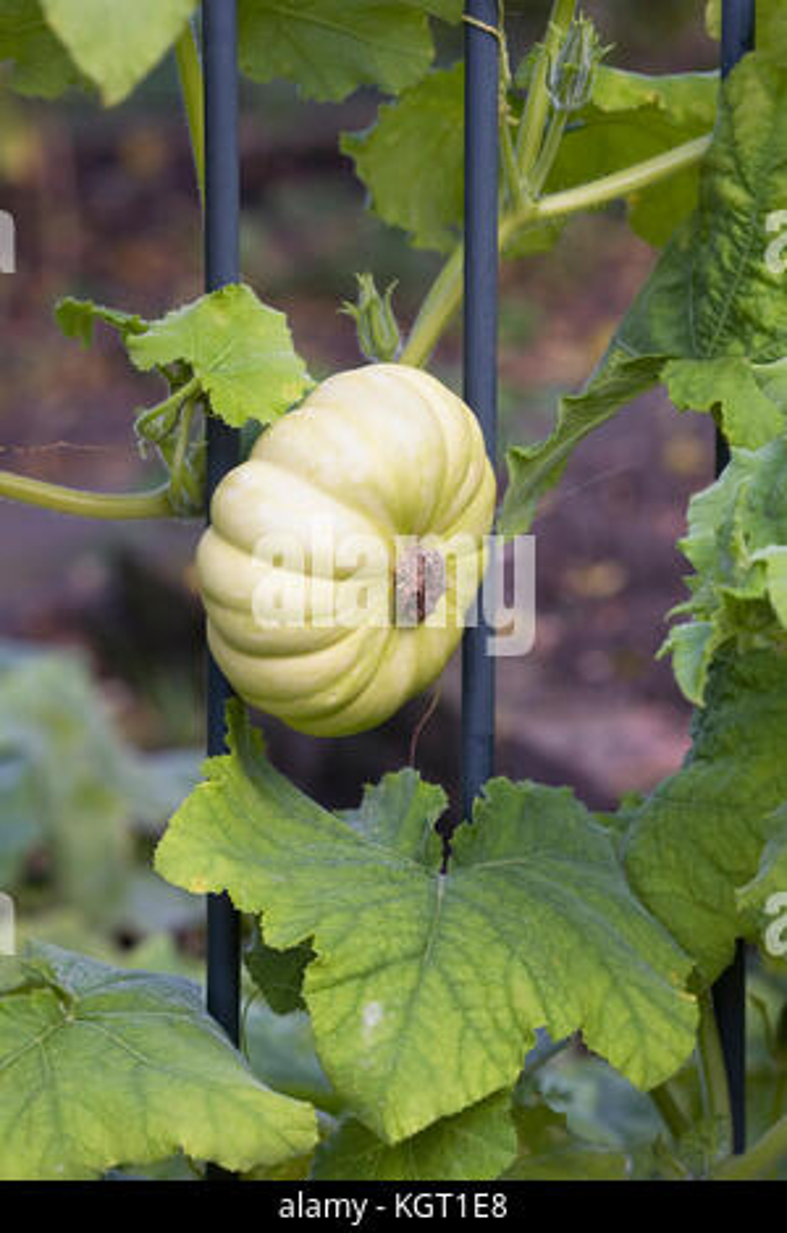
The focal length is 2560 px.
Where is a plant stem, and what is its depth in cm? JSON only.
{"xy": [536, 216], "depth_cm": 118.9}
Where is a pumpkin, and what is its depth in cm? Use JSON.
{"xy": [347, 549], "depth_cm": 108.1}
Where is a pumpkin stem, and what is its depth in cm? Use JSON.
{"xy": [418, 583], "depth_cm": 111.3}
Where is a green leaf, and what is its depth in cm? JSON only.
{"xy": [436, 935], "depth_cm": 108.3}
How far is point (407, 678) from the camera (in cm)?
113.5
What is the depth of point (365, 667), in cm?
111.0
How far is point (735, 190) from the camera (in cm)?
118.5
